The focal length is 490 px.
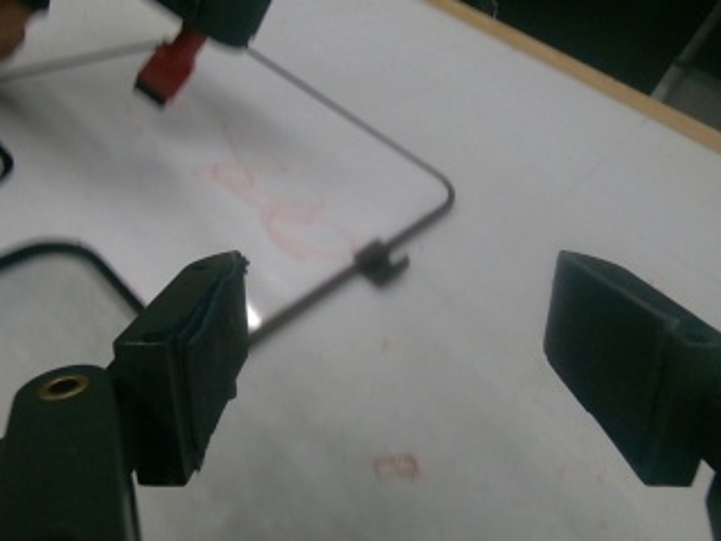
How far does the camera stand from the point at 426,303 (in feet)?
0.661

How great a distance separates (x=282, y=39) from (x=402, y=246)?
0.673 feet

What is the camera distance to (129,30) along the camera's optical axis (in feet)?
1.014

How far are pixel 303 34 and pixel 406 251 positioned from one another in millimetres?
218

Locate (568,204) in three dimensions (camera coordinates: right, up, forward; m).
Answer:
(0.115, 0.037, 0.271)

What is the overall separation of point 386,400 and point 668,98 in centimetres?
169.2

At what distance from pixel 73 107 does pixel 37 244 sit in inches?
3.77

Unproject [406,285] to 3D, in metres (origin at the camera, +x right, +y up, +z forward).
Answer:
(0.019, -0.006, 0.206)

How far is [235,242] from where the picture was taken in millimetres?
201

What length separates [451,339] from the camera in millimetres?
191

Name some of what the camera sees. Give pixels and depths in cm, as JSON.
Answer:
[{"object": "small black clip", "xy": [384, 262], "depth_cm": 21.0}, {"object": "whiteboard", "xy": [255, 125], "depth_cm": 25.9}]

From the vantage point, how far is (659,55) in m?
1.439

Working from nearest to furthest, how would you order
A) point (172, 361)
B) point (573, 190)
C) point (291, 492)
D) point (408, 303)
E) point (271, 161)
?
1. point (172, 361)
2. point (291, 492)
3. point (408, 303)
4. point (271, 161)
5. point (573, 190)

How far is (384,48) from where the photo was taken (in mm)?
363

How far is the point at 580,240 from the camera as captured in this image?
0.821 ft

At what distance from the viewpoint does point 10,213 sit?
188 millimetres

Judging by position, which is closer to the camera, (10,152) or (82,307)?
(82,307)

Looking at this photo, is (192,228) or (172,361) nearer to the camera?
(172,361)
